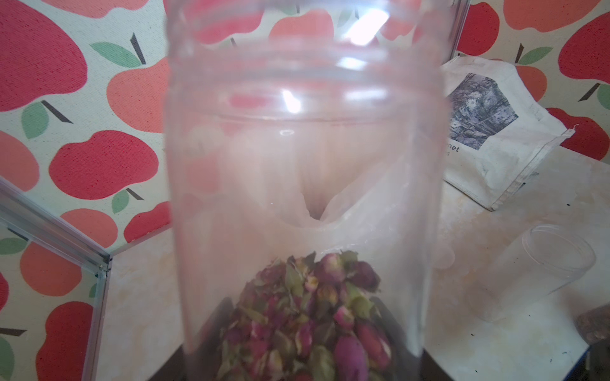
Taking the surface at (117, 100) as the reference, how far behind it is the surface at (132, 168) in depth?
Options: 74 mm | 36 mm | 17 mm
74 mm

Camera-to-surface at (166, 101) range?
Options: 914 mm | 196 mm | 91 mm | 423 mm
423 mm

Compute the depth of the surface at (168, 40) in camera coordinates.
Options: 819 mm | 404 mm | 3380 mm | 1664 mm
404 mm

Find how much deeper the surface at (135, 227) is than the surface at (58, 364) in this image.
Options: 77 mm | 36 mm | 356 mm | 166 mm
166 mm

The surface at (168, 40) and the surface at (117, 100): distance?
Options: 74 mm | 104 mm | 147 mm
147 mm

Could you estimate how far the surface at (477, 149) is from the camera?
Options: 115 mm | 955 mm | 472 mm | 233 mm
472 mm

Distance between the surface at (132, 168) and the surface at (135, 227) please
Options: 167 mm | 363 mm | 793 mm
167 mm

